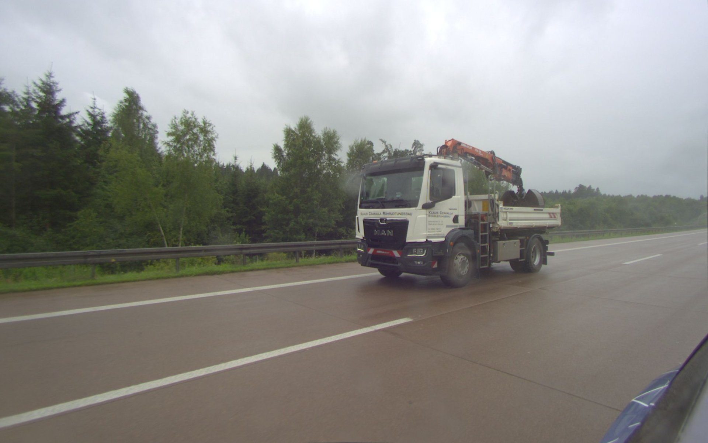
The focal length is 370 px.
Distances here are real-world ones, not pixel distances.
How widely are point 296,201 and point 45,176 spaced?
16096mm

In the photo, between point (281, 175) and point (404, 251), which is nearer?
point (404, 251)

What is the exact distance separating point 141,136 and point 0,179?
1633 cm

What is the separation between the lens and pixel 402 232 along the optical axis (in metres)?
8.45

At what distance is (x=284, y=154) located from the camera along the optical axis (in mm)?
33137

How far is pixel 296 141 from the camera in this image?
3043 centimetres

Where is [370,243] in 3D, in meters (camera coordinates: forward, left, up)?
(8.89, -0.52, -0.60)

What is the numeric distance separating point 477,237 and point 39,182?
27007mm

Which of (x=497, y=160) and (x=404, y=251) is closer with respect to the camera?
(x=404, y=251)

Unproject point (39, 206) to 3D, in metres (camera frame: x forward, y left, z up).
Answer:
(23.46, 19.84, 0.63)

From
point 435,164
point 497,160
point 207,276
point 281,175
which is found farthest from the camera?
point 281,175

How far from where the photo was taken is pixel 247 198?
115ft

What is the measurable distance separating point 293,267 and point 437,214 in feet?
18.7

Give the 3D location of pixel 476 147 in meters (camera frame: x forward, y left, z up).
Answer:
(10.43, -3.64, 1.90)

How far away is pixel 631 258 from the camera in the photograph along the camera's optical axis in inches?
537

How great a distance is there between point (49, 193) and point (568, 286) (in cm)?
2730

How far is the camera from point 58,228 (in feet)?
77.9

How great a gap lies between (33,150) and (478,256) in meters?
26.7

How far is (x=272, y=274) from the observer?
9.94 m

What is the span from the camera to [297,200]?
1146 inches

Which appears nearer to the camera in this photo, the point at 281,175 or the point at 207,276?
the point at 207,276

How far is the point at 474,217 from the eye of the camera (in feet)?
29.9

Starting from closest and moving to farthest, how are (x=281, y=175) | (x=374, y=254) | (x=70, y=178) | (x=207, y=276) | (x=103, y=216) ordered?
(x=374, y=254), (x=207, y=276), (x=70, y=178), (x=103, y=216), (x=281, y=175)
